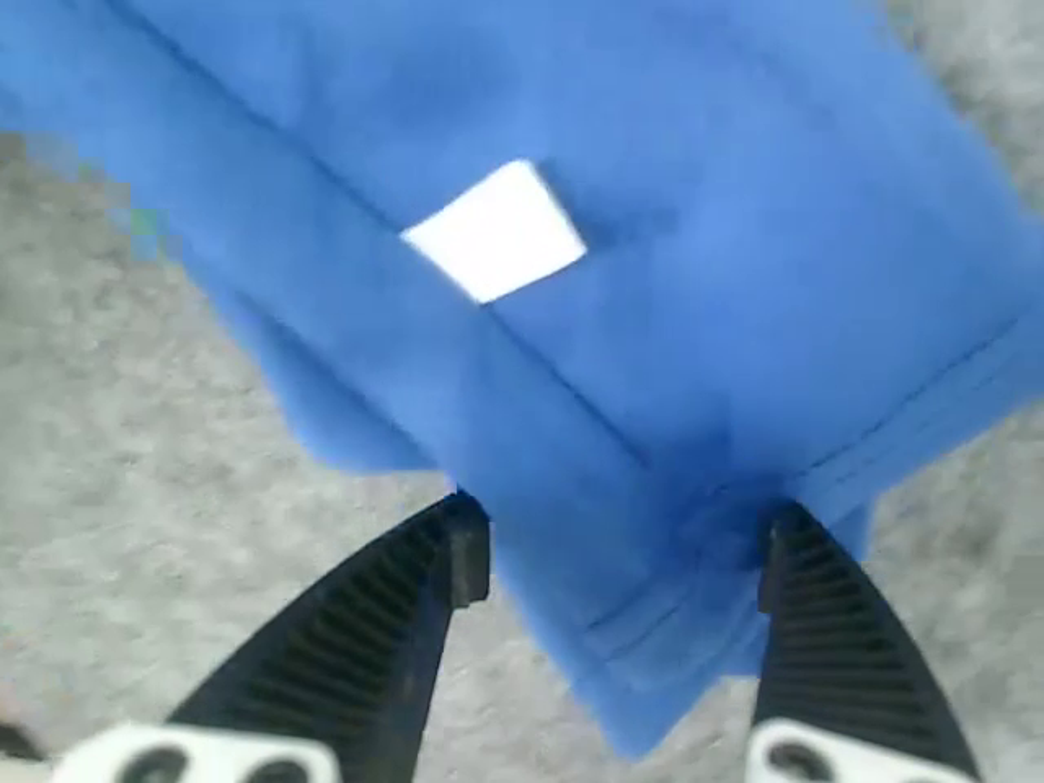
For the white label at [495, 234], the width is 1.0 in.
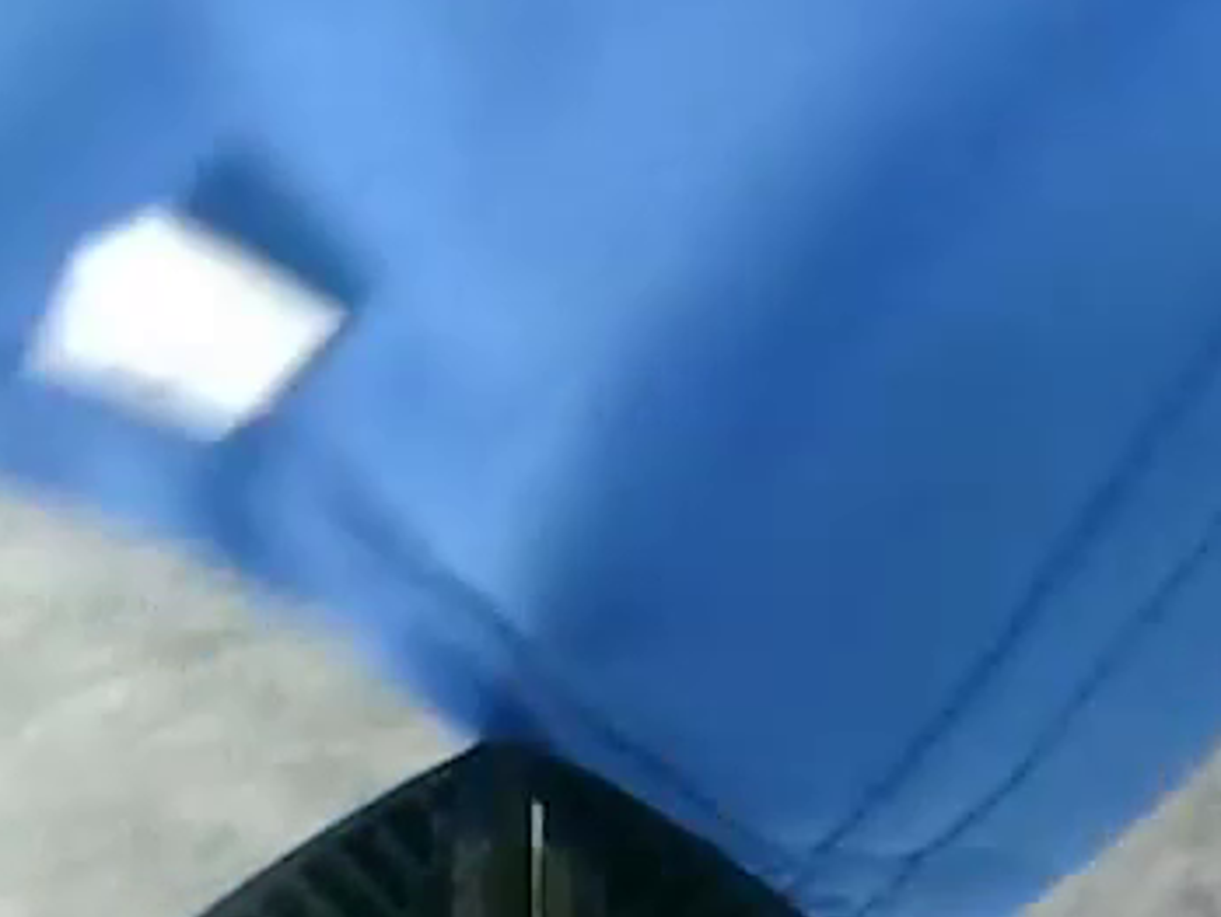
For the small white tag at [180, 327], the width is 0.7 in.
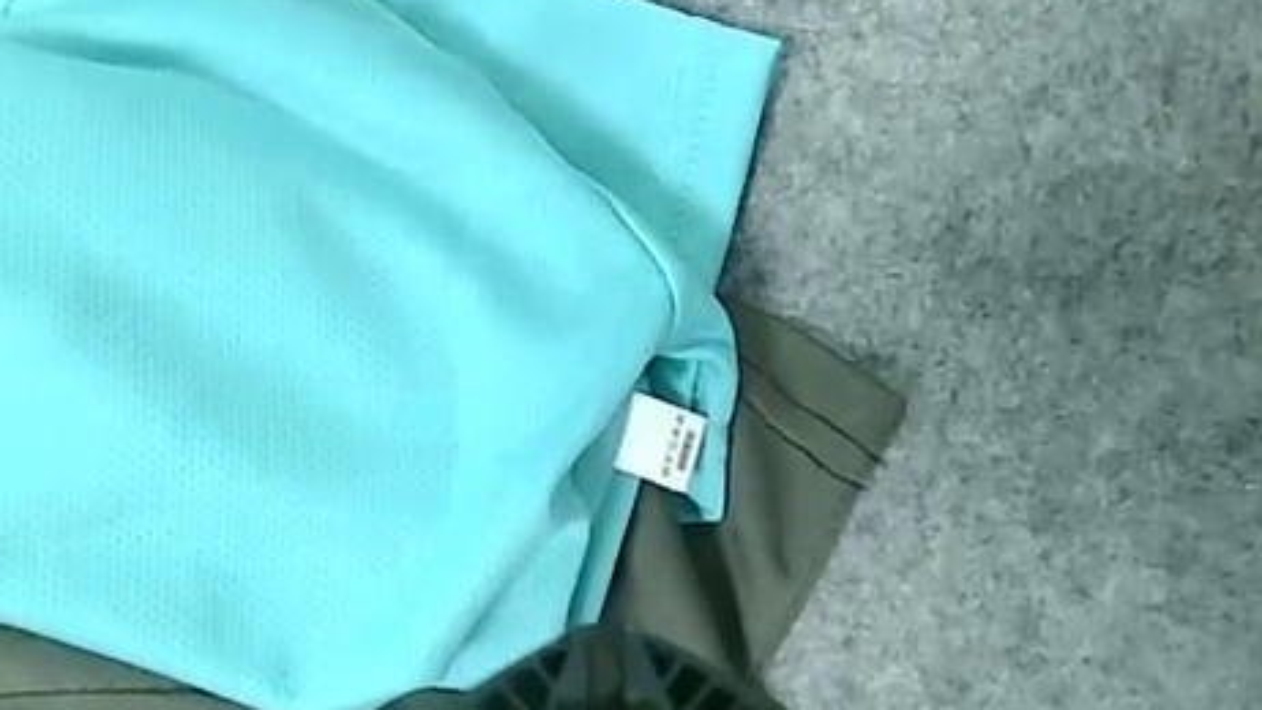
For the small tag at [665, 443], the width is 0.5 in.
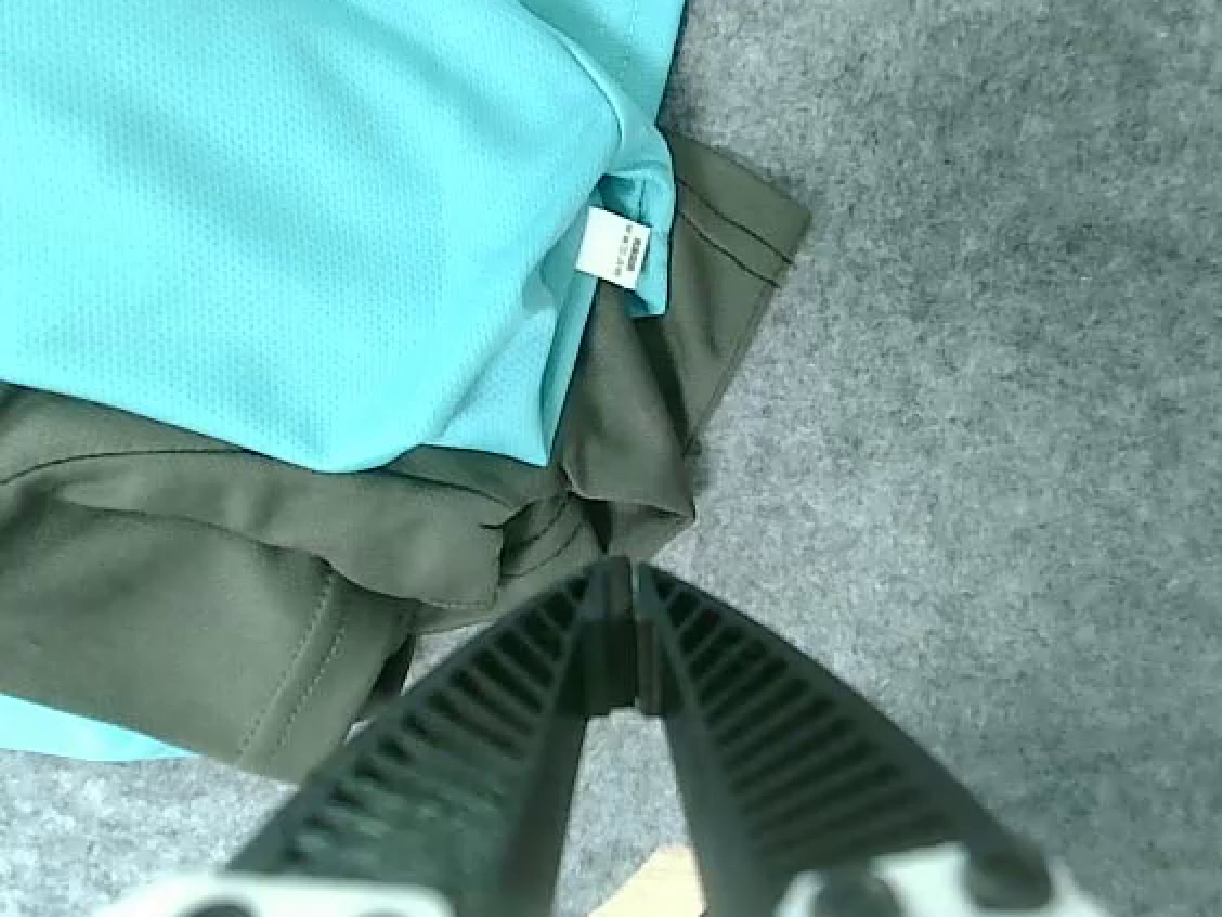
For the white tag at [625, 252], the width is 0.5 in.
